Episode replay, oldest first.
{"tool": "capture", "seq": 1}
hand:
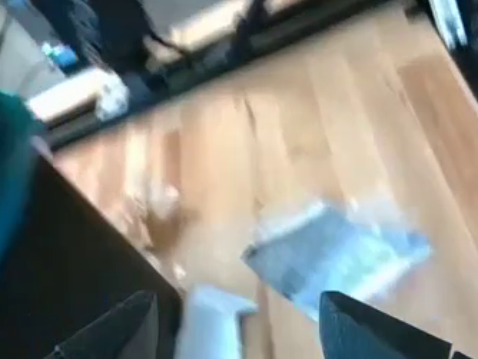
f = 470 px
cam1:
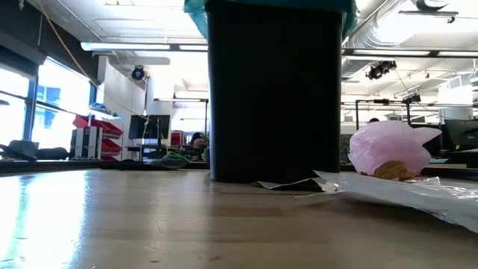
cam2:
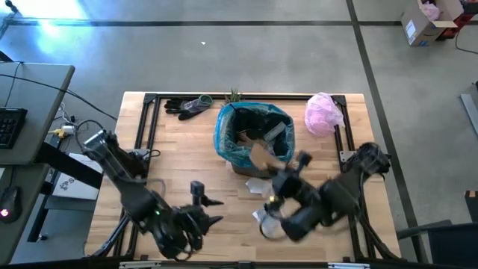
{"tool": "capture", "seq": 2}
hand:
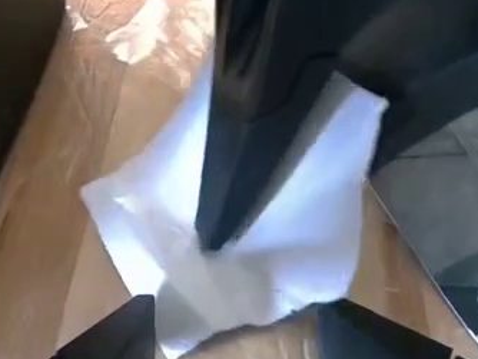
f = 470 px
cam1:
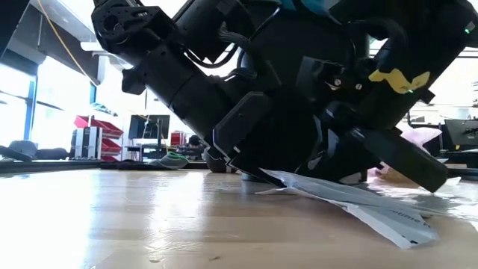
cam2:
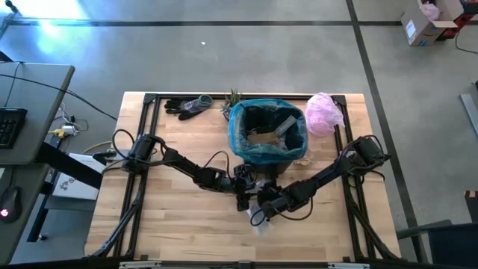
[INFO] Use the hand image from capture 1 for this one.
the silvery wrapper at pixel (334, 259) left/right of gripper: Right.
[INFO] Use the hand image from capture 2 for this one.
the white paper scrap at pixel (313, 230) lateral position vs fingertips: Right: 0.019 m.
